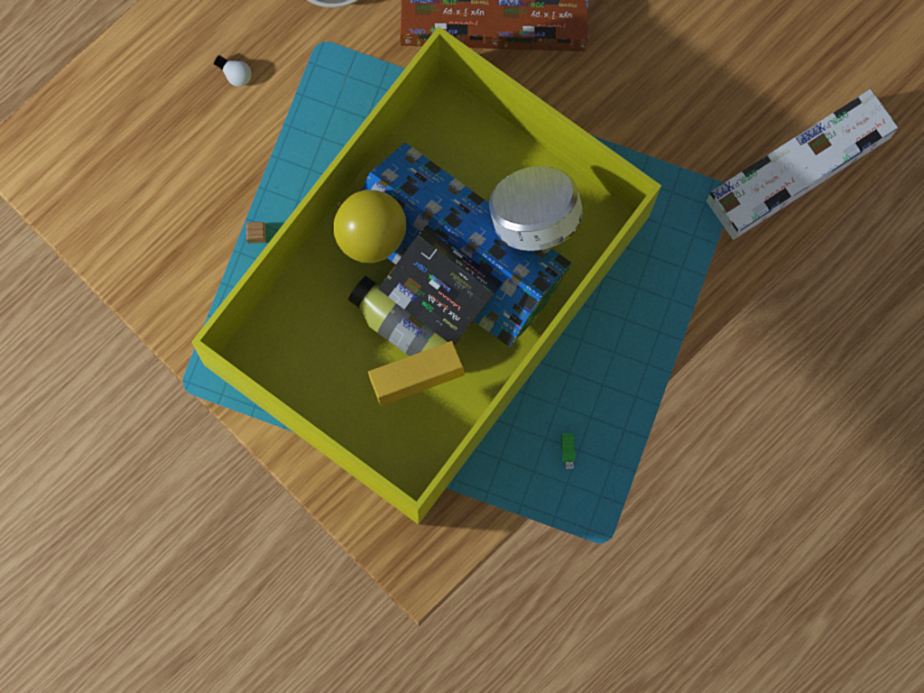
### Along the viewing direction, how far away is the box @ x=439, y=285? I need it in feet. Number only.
7

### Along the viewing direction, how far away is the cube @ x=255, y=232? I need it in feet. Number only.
7

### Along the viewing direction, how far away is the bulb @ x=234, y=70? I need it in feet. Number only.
7

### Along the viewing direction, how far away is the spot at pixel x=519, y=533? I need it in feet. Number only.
10

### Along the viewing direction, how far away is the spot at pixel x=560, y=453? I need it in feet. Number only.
7

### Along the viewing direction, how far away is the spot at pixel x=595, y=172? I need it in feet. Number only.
7

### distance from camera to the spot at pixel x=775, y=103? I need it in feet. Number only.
7

